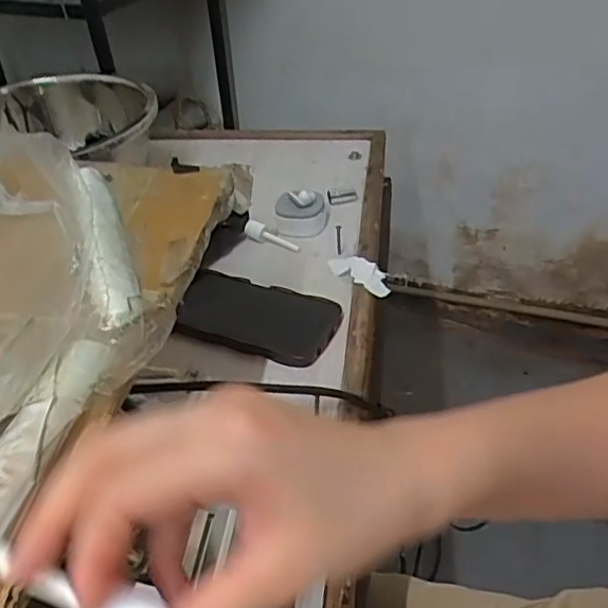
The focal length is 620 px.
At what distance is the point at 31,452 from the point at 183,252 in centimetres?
16.7

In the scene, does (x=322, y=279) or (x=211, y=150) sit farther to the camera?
(x=211, y=150)

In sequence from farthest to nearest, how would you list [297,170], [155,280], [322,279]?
[297,170]
[322,279]
[155,280]

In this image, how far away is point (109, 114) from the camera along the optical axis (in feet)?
2.520

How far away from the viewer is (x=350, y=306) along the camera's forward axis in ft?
1.879

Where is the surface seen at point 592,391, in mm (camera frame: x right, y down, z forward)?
(147, 44, 315)

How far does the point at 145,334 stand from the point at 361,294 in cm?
28.8

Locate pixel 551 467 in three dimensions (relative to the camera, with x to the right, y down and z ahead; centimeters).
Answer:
(10.6, 7.0, 26.6)

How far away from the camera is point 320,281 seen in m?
0.607

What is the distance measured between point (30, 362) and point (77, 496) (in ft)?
0.504

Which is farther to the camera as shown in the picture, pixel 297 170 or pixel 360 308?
pixel 297 170

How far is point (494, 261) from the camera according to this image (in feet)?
5.161

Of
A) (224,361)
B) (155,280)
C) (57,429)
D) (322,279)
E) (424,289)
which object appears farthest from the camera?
(424,289)

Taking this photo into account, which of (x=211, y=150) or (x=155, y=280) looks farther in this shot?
(x=211, y=150)

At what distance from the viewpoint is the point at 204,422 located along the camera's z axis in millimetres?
197

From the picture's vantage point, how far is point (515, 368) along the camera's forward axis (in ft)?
4.999

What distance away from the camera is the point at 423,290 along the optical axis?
1.700m

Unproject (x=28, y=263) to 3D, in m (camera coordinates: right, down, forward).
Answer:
(-0.173, -0.026, 0.389)

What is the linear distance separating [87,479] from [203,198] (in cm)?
27.5

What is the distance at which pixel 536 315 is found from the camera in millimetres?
1558

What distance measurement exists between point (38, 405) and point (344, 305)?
330 millimetres

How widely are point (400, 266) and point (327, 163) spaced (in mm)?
830

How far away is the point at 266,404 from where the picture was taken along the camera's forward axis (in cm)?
21.0
